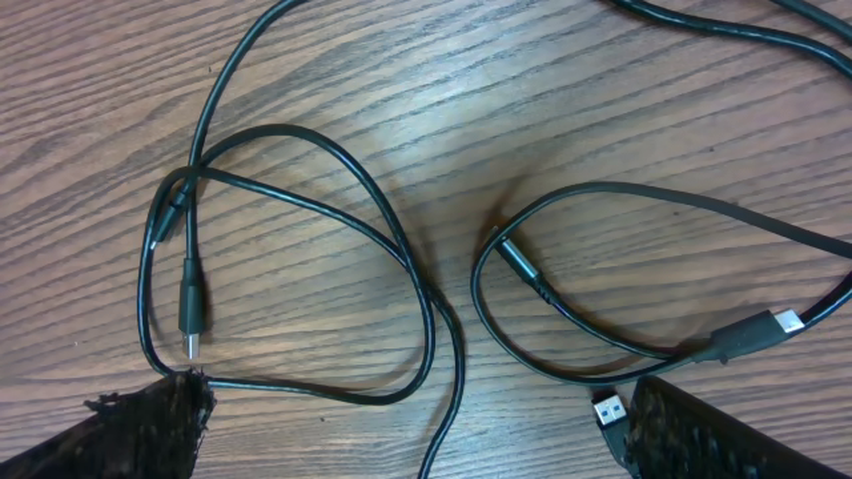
For the slim plug seen at [193, 306], what's the left/right correction for the gripper?
left: 11.2 cm

How much reach is still needed along the approach axis to get level with the slim plug seen at [193, 306]?
~10.5 cm

Find the left/right offset of the thicker connector seen at [746, 333] relative to the tips of the gripper.
right: 13.1 cm

How much more forward travel do the fingers need to be level with the thicker connector seen at [746, 333]?
~7.0 cm

